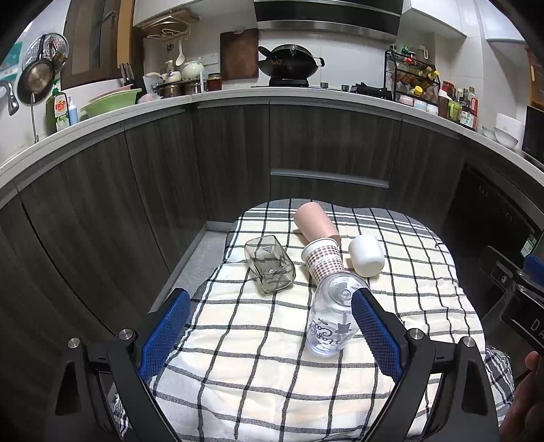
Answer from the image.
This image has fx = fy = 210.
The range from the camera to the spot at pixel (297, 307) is 13 inches.
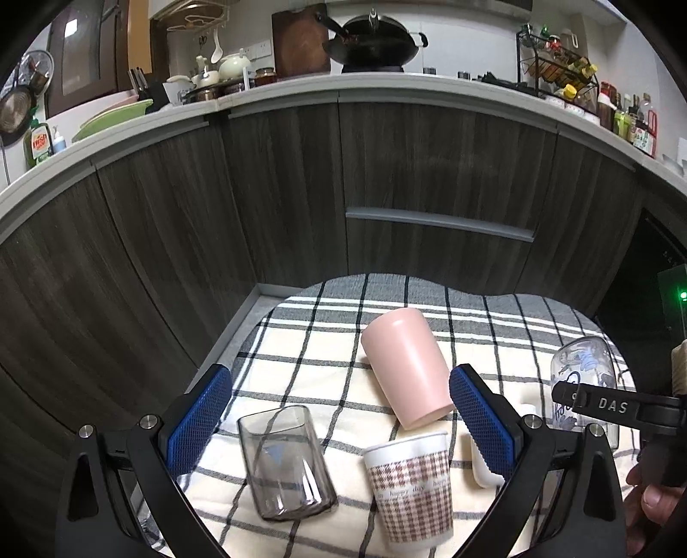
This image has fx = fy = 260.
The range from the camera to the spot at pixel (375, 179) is 27 inches.
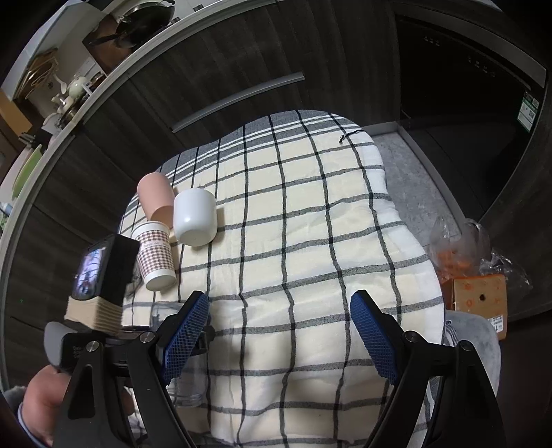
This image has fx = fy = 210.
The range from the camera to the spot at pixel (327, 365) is 7 inches.
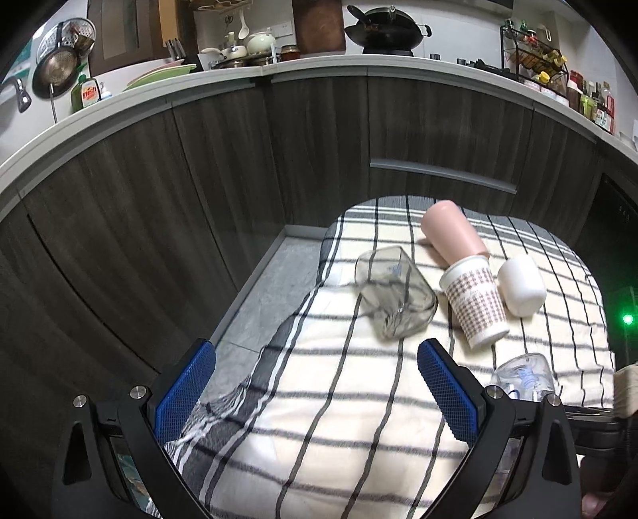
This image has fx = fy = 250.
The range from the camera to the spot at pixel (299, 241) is 47 inches.
